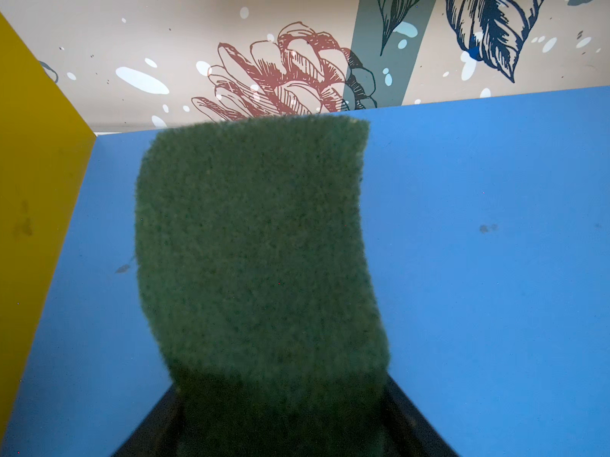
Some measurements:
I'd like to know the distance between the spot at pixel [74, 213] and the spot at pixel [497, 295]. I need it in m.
0.218 m
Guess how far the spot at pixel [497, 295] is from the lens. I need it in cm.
12.8 cm
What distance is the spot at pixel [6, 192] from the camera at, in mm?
96 mm
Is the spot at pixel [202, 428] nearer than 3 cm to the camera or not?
no
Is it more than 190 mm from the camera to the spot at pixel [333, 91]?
yes
